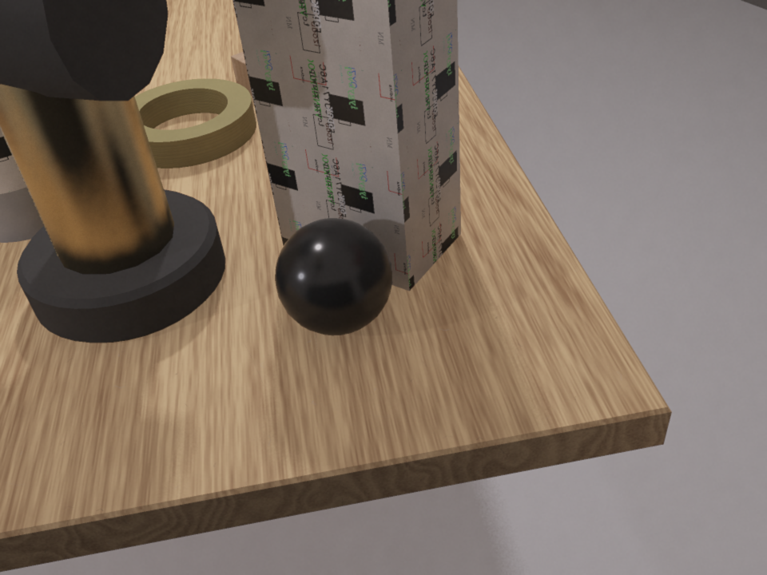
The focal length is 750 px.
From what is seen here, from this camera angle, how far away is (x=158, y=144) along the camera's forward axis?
0.59 meters

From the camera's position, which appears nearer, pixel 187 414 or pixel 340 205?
pixel 187 414

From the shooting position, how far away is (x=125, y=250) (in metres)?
0.44

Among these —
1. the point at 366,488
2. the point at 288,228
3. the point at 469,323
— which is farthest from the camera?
the point at 288,228

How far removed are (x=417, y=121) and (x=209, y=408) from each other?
0.627ft

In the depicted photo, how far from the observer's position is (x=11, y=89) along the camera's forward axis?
1.213ft

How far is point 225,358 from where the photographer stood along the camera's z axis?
0.43 meters

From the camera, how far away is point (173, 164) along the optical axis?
60.3 centimetres

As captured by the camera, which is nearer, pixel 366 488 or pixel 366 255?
pixel 366 488

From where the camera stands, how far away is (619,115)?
2253 millimetres

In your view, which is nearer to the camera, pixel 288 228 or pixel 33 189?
pixel 33 189

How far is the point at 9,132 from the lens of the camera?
39.1 cm

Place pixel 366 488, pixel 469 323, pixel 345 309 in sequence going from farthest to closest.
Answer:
pixel 469 323, pixel 345 309, pixel 366 488

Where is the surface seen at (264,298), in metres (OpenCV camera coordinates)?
(-0.075, 0.007, 0.470)

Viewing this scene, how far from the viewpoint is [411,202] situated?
43.0 centimetres

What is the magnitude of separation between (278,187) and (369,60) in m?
0.13

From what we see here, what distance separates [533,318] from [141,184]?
239 millimetres

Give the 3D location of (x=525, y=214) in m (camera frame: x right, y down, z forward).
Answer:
(0.098, -0.050, 0.517)

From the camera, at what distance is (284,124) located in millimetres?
437

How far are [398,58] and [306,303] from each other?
134 mm

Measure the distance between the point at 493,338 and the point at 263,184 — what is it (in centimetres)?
23.9

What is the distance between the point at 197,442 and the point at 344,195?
16.4cm

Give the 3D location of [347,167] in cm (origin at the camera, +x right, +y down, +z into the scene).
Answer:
(-2.0, -6.9, 42.9)
